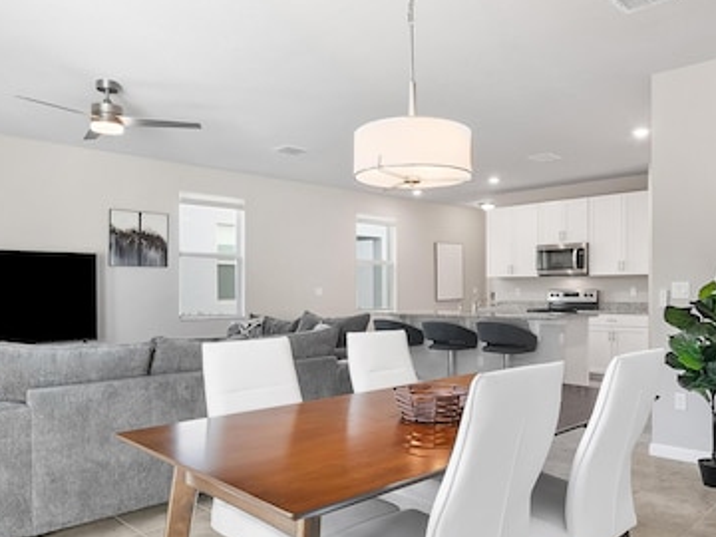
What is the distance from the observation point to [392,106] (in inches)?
189

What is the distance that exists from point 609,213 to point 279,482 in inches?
277

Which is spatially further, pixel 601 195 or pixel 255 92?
pixel 601 195

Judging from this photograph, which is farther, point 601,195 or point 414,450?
point 601,195

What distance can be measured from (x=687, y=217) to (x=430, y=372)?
3253 millimetres

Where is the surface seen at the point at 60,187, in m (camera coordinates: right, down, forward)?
(-2.89, -0.76, 6.09)

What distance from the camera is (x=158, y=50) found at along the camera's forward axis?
150 inches

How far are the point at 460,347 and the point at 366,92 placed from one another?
2.49 m

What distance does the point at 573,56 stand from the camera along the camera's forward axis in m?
3.81

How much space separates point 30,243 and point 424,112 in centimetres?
391

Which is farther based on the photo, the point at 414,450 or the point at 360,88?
the point at 360,88

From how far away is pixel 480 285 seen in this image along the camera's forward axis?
10.2 m

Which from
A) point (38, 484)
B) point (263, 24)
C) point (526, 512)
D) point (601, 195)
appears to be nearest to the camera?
point (526, 512)

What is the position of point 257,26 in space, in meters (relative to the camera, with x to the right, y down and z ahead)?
(-0.54, -1.32, 3.47)

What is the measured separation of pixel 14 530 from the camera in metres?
2.56

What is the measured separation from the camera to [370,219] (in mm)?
8720

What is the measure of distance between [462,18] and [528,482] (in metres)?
2.65

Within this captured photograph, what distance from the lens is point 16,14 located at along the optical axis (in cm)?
338

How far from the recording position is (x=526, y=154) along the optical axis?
6343 mm

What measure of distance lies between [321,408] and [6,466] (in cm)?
144

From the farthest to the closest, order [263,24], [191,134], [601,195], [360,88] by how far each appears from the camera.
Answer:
[601,195] → [191,134] → [360,88] → [263,24]

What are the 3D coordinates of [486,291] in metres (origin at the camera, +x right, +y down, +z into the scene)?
(2.19, 0.41, 10.08)

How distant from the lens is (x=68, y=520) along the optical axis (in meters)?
2.72
